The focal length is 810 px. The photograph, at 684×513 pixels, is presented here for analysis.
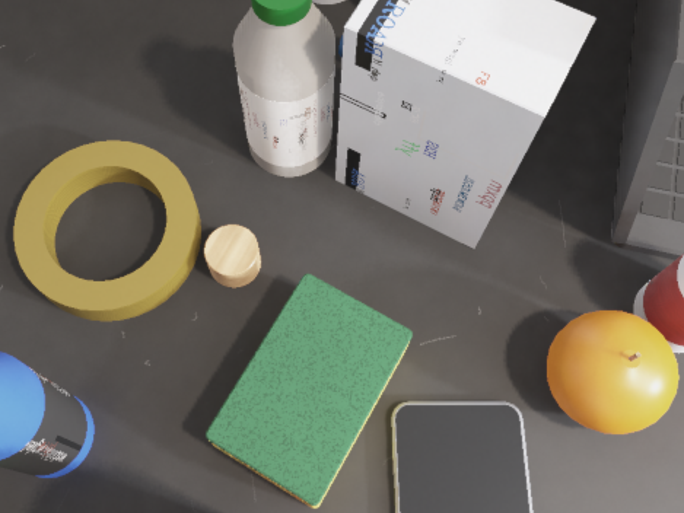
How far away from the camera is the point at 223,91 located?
1.785 feet

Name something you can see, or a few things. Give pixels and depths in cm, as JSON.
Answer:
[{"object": "cylinder", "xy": [232, 255], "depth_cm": 47.8}]

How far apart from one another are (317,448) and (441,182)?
15.9 cm

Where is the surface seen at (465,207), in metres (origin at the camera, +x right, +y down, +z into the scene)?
(0.070, -0.028, 0.466)

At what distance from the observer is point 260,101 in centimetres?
44.0

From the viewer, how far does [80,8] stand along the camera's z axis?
564 mm

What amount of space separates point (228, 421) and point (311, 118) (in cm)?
17.5

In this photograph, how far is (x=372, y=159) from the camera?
0.471 meters

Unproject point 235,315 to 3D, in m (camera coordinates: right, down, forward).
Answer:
(-0.065, 0.036, 0.491)

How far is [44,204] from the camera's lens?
19.13 inches

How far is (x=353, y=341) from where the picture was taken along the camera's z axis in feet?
1.483

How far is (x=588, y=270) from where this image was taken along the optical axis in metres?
0.509

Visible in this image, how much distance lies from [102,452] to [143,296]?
92mm

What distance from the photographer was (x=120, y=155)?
499 millimetres
